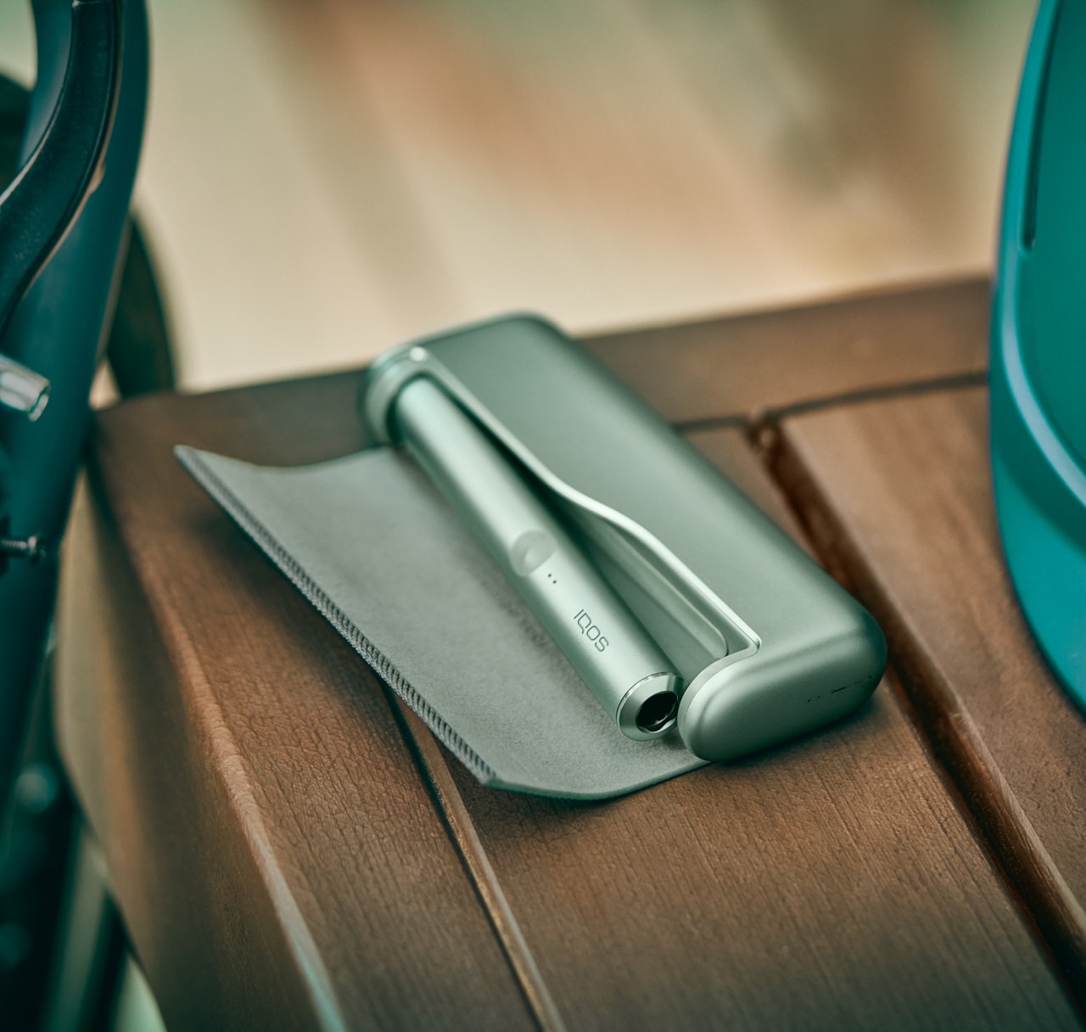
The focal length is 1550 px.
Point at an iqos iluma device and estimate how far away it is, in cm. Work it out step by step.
Pixel: (628, 542)
Endpoints: (406, 346), (832, 720)
Size in pixels = sqrt((832 - 406)^2 + (720 - 346)^2) = 567 px
Physical size ≈ 11.2 cm
Distance from the camera = focal length * physical size / size in pixels = 1550 * 11.2 / 567 = 30.6 cm
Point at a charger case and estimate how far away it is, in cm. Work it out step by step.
Pixel: (609, 512)
Endpoints: (181, 446), (864, 697)
Size in pixels = sqrt((864 - 181)^2 + (697 - 446)^2) = 728 px
Physical size ≈ 14.3 cm
Distance from the camera = focal length * physical size / size in pixels = 1550 * 14.3 / 728 = 30.4 cm
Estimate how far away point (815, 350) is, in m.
0.384
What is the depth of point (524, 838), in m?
0.279
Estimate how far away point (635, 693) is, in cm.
28.3
